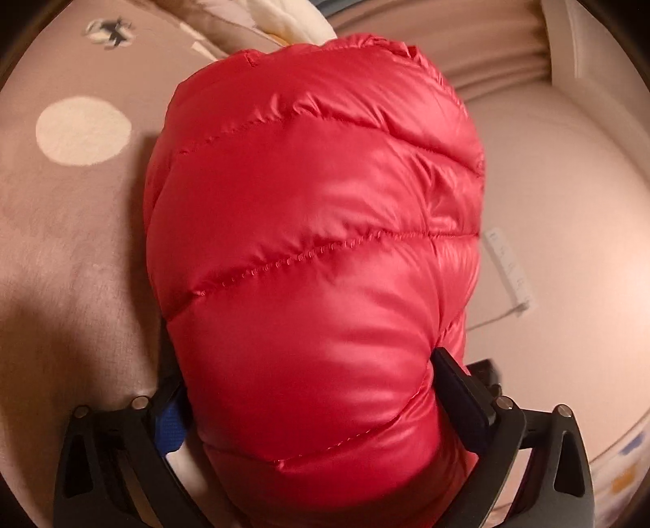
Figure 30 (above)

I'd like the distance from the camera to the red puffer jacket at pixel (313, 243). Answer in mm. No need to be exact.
59

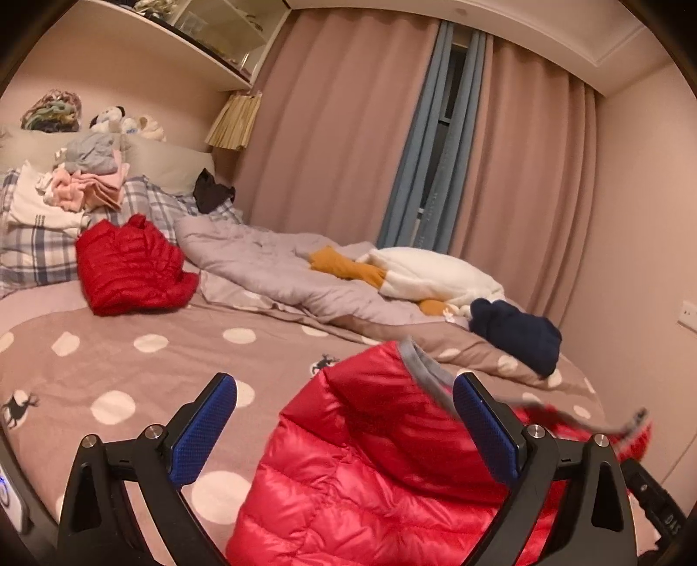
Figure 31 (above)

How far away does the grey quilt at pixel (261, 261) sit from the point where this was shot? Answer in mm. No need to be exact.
863

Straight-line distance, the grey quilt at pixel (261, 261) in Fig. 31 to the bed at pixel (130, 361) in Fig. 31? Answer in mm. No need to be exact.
601

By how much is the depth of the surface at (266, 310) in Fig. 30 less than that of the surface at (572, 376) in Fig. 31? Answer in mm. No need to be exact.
524

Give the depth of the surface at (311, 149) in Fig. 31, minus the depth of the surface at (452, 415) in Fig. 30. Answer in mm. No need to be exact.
1263

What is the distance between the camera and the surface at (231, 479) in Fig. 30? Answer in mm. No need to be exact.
69

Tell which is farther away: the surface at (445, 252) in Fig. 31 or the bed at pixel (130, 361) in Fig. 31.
surface at (445, 252) in Fig. 31

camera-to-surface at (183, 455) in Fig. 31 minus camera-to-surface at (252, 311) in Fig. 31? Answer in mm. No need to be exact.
-549

